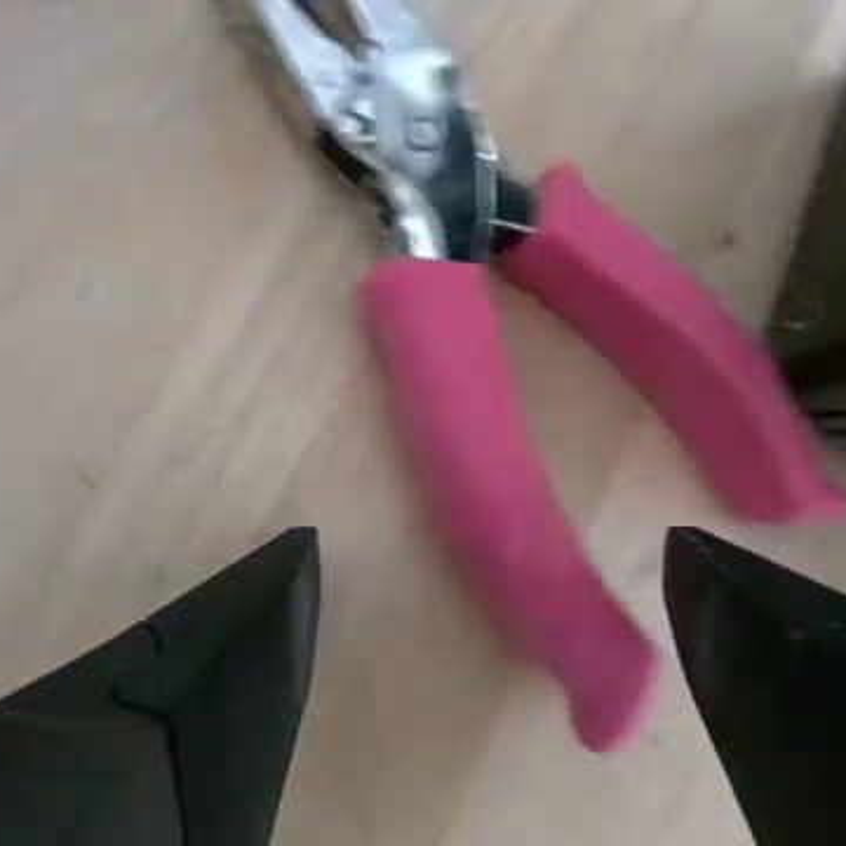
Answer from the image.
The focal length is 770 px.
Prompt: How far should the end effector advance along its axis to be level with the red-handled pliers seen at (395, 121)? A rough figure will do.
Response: 0.03 m

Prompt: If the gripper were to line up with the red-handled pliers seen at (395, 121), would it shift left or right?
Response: left

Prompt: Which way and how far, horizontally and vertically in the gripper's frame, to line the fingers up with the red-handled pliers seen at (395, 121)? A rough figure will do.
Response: left by 0.01 m, then up by 0.06 m

